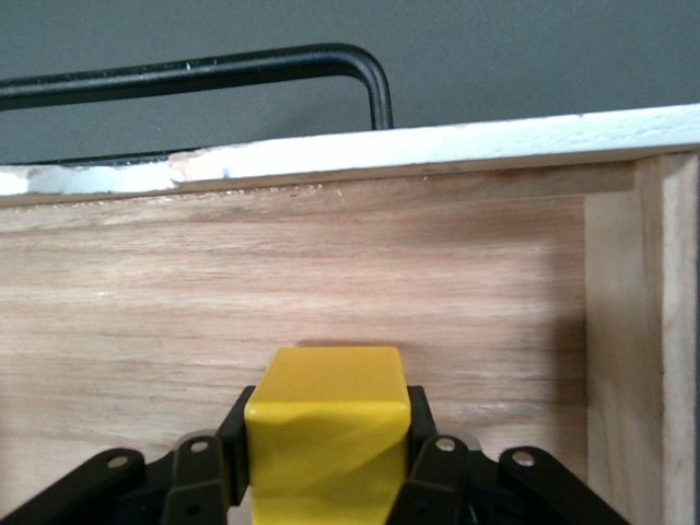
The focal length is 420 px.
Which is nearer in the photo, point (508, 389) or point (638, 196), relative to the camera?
point (638, 196)

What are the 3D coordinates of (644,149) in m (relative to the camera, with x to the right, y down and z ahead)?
(0.070, -0.028, 0.101)

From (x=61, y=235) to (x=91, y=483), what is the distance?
0.124 metres

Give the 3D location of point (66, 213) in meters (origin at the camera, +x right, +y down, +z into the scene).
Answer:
(-0.098, -0.017, 0.143)

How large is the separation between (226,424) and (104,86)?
12.0 cm

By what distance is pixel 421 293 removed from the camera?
0.568 feet

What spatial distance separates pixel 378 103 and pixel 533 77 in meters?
0.167

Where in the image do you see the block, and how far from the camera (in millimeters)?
(327, 435), 123 millimeters

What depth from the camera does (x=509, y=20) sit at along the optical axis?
0.816 ft

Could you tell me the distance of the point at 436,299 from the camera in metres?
0.173

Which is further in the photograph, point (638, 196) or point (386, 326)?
point (386, 326)

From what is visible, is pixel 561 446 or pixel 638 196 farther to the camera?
pixel 561 446

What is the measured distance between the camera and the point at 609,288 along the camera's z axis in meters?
0.146

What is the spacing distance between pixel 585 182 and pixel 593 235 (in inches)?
1.55

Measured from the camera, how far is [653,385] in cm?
12.3

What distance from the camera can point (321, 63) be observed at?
5.36 inches

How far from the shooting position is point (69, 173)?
0.118 m

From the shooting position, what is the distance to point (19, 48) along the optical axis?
27.4cm
